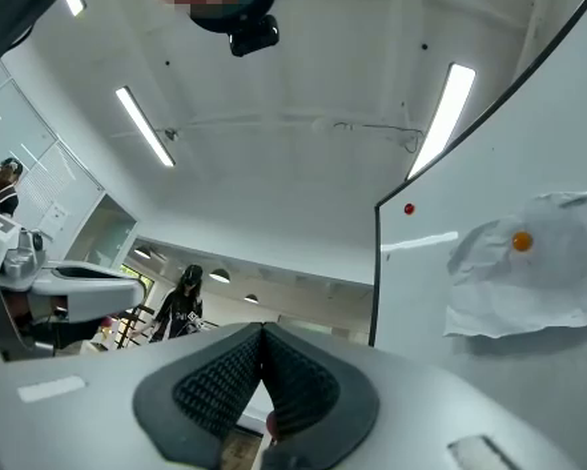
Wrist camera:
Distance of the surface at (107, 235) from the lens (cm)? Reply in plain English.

From where the picture was taken, the surface at (107, 235) is about 281 cm away.

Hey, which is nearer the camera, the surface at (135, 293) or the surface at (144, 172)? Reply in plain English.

Comparing the surface at (135, 293) and the surface at (144, 172), the smaller distance from the camera belongs to the surface at (135, 293).

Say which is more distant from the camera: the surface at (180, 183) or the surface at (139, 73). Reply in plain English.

From the camera's viewpoint, the farther of the surface at (180, 183) and the surface at (139, 73) is the surface at (180, 183).

